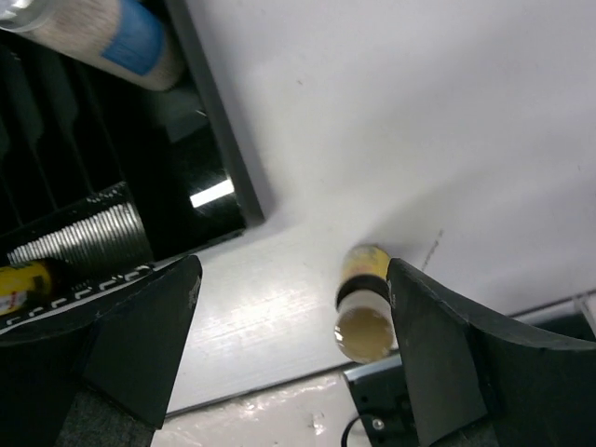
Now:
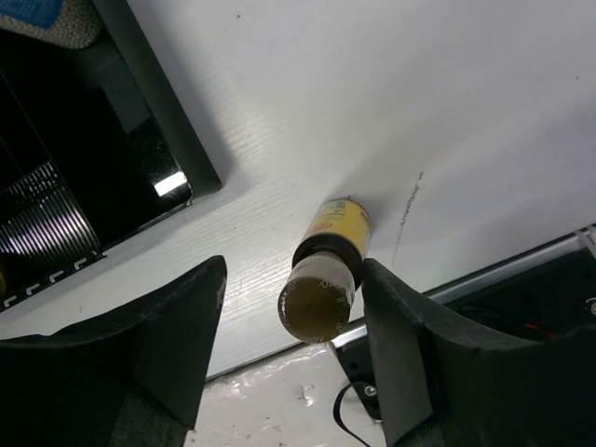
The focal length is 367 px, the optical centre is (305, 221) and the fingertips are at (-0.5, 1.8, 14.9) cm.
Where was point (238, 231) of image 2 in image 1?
[273, 263]
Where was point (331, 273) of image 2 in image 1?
[382, 307]
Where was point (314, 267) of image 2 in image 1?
[368, 301]
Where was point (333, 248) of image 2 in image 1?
[373, 287]
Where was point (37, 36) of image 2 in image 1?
[133, 81]
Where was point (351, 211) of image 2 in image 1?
[382, 257]
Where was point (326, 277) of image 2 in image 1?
[377, 309]
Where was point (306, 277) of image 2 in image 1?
[363, 307]
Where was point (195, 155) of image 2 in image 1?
[245, 190]
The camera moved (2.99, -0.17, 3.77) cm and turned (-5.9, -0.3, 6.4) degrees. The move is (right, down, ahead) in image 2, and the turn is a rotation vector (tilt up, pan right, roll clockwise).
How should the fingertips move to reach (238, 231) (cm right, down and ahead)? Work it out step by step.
Match in image 1: (273, 263)
Lens distortion: small
Corrected for the turn = (273, 263) rotated by (5.9, 0.3, -6.4) degrees = (278, 228)
Parallax in x = 278 - 238 = 40 px
Pixels from centre = 278 - 305 = -27 px
Depth = (focal length * move right - pixels from centre * move ahead) / parallax = (367 * 2.99 - (-27) * 3.77) / 40 = (1097.33 - (-101.79)) / 40 = 1199.12 / 40 = 30.0 cm
Right of the camera = (x - centre x) * depth / focal length = (238 - 305) * 30.0 / 367 = -5.5 cm
Down from the camera = (y - centre y) * depth / focal length = (231 - 221) * 30.0 / 367 = 0.8 cm
Offset = (right, down, depth) - fingertips = (-5.5, 0.8, 30.0) - (-0.5, 1.8, 14.9) = (-5.0, -1.0, 15.1) cm
Is that point where the fingertips would close? no
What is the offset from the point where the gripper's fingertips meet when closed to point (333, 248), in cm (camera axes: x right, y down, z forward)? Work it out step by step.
Match in image 1: (373, 287)
Lens distortion: small
Corrected for the turn = (373, 287) rotated by (5.9, 0.3, -6.4) degrees = (379, 241)
Parallax in x = 379 - 333 = 46 px
Pixels from centre = 379 - 305 = 74 px
Depth = (focal length * move right - pixels from centre * move ahead) / parallax = (367 * 2.99 - 74 * 3.77) / 46 = (1097.33 - 278.98) / 46 = 818.35 / 46 = 17.8 cm
Right of the camera = (x - centre x) * depth / focal length = (333 - 305) * 17.8 / 367 = 1.4 cm
Down from the camera = (y - centre y) * depth / focal length = (248 - 221) * 17.8 / 367 = 1.3 cm
Offset = (right, down, depth) - fingertips = (1.4, 1.3, 17.8) - (-0.5, 1.8, 14.9) = (1.9, -0.5, 2.9) cm
Is that point where the fingertips would close? no
